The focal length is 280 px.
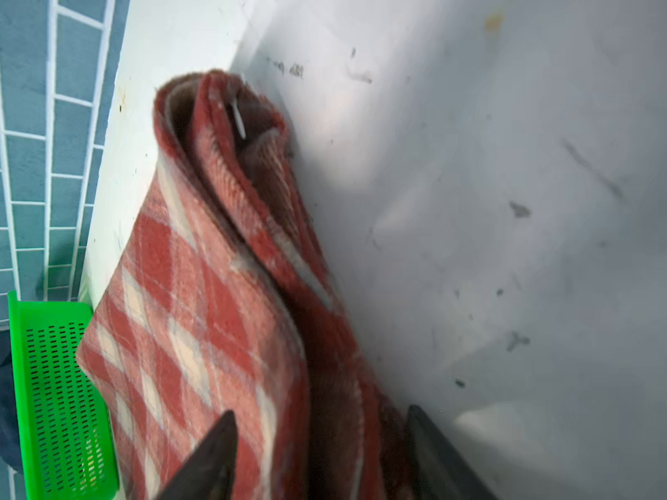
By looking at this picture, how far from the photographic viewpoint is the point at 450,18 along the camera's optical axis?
8.5cm

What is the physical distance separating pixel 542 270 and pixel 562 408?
1.29 inches

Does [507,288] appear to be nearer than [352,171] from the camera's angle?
Yes

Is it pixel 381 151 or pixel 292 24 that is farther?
pixel 292 24

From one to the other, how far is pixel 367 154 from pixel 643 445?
0.10 m

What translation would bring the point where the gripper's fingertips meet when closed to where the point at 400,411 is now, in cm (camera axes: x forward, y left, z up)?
(0.8, -3.0, 0.0)

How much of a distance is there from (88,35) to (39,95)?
0.295ft

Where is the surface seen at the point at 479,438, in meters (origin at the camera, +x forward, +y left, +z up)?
(0.085, -0.043, -0.053)

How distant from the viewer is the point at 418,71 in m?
0.09

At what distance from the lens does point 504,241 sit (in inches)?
3.10

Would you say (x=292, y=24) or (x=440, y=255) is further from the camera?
(x=292, y=24)

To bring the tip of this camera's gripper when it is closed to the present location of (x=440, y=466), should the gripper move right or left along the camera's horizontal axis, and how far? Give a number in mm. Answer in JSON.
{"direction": "right", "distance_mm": 31}

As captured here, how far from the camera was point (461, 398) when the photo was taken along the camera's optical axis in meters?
0.09

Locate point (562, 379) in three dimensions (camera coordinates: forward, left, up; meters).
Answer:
(0.072, -0.057, -0.030)

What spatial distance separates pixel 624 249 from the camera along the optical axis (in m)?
0.07

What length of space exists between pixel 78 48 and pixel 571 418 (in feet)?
1.49

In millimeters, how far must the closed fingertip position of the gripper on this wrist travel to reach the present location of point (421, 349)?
42

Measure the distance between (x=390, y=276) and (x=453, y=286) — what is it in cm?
2.1

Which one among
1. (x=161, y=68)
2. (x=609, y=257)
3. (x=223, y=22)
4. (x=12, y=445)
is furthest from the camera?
(x=12, y=445)

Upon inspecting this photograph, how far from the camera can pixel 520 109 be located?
0.08m

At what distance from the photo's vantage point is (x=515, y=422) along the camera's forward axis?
0.08 meters

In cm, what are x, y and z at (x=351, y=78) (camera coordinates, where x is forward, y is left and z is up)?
(10.7, -0.6, 5.9)

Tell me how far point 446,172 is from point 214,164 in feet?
0.25

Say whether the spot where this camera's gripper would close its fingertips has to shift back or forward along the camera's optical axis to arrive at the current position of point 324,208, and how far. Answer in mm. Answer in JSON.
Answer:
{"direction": "forward", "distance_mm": 26}

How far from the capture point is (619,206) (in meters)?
0.07

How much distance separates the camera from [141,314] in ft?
0.63

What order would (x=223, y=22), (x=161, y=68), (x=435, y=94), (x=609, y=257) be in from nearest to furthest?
(x=609, y=257), (x=435, y=94), (x=223, y=22), (x=161, y=68)
